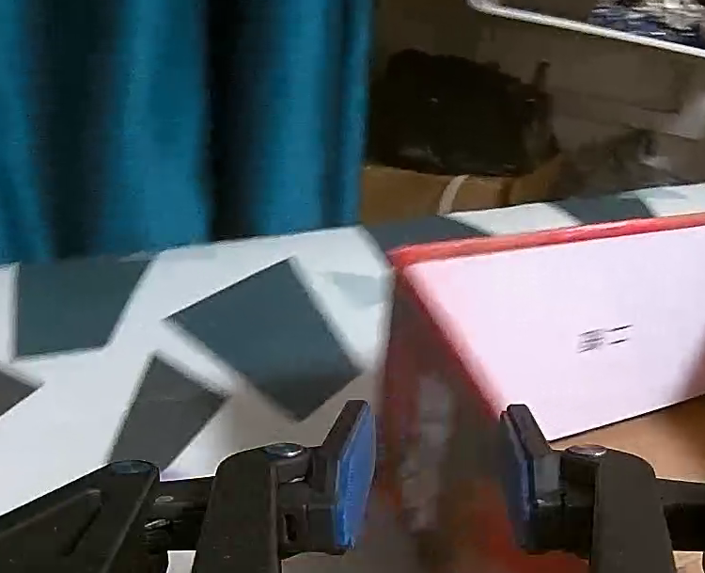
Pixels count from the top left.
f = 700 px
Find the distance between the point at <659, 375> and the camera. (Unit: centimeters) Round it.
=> ~35 centimeters
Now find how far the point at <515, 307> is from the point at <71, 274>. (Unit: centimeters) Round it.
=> ~32 centimeters
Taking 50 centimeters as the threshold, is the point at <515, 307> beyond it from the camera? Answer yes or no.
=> no
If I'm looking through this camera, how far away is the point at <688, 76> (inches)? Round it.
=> ~43 inches
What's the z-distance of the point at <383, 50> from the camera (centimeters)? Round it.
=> ~115 centimeters
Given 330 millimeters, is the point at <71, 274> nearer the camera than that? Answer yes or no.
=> no
